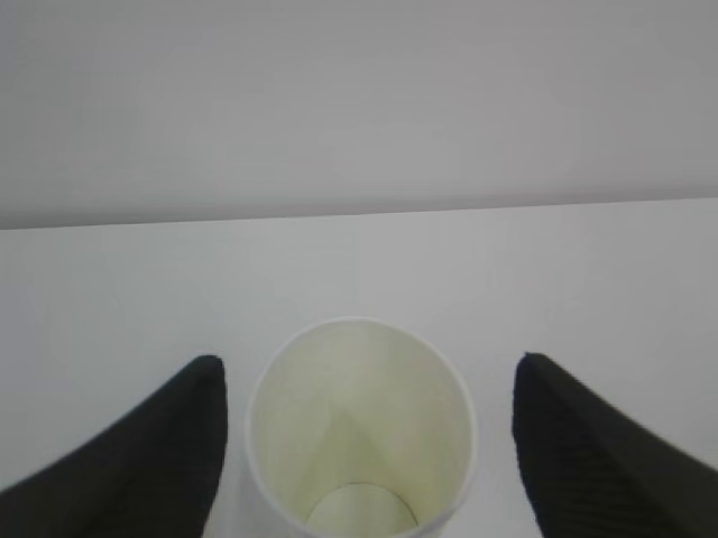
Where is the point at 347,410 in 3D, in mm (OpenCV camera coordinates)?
(-6, 75, 258)

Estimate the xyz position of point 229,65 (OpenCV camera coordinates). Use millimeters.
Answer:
(-92, -132, 394)

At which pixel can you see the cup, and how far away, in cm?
(359, 432), 26.7 cm

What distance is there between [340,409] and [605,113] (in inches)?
13.40

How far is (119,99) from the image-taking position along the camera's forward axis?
0.41 m

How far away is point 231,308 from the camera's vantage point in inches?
15.76

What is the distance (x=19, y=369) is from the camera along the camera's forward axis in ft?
1.18

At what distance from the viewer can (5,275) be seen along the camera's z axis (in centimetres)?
42.5

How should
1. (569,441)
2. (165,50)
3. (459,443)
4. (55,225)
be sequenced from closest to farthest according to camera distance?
(569,441) < (459,443) < (165,50) < (55,225)

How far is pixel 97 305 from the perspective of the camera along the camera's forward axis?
1.318 feet

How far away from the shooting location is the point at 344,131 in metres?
0.44

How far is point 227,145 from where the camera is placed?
443 millimetres

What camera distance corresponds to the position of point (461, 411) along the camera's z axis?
8.02 inches

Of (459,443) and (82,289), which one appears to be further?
(82,289)

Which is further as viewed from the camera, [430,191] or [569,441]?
[430,191]

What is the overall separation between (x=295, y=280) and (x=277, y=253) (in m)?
0.04

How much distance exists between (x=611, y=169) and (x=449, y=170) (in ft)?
0.49

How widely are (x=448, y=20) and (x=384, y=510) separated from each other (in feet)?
1.02
